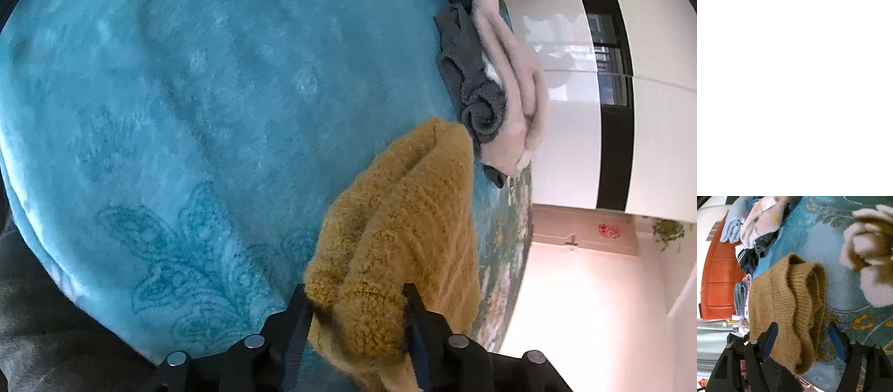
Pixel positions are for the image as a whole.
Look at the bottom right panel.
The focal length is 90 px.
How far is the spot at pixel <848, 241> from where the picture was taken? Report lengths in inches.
4
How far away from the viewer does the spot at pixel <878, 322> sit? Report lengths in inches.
3
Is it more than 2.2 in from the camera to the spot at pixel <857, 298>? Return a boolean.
true
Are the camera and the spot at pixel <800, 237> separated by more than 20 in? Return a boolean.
false
